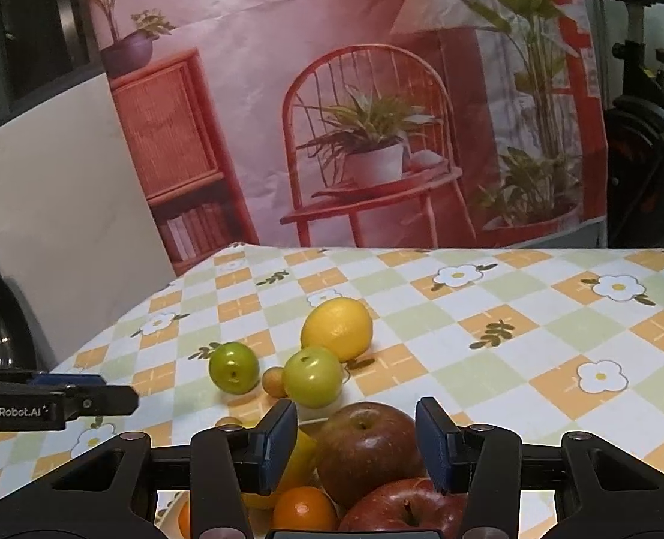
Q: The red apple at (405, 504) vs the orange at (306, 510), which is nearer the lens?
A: red apple
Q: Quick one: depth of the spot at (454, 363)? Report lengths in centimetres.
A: 34.9
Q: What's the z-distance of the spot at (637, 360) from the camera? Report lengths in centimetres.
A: 27.7
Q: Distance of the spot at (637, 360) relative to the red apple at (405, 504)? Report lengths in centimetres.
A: 23.1
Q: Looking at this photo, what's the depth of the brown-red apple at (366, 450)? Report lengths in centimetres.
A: 21.0
